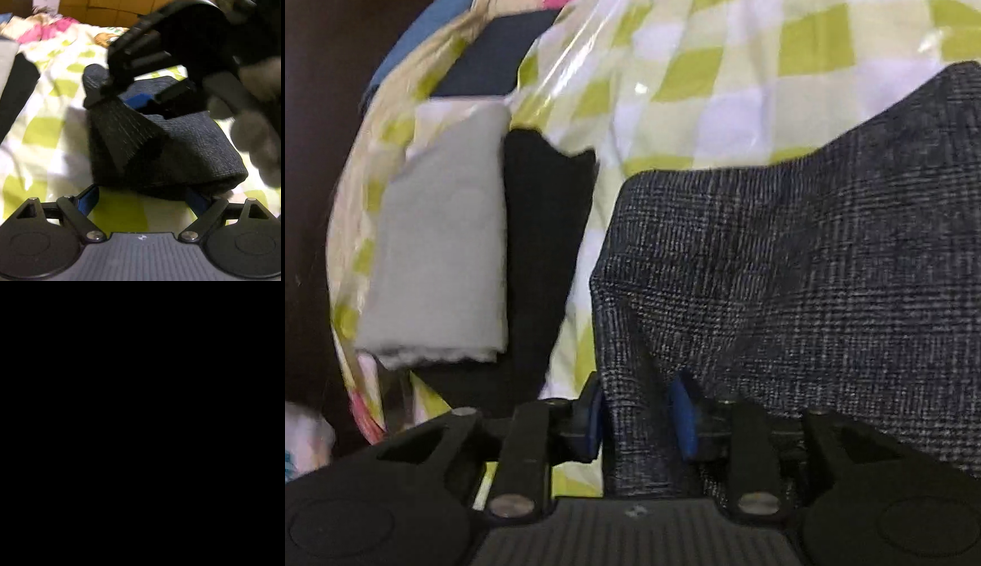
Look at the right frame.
Q: What is the depth separation between the surface at <570, 340> and the surface at <291, 262>, the farther of the two?
(A) 0.23 m
(B) 0.32 m
(C) 0.45 m
A: B
Q: How much distance separates the camera from the surface at <351, 196>?
(A) 0.14 m
(B) 0.27 m
(C) 0.07 m
(D) 0.54 m
A: D
Q: I need to know: is the surface at <375, 141> over 1 m from the camera?
(A) No
(B) Yes
A: A
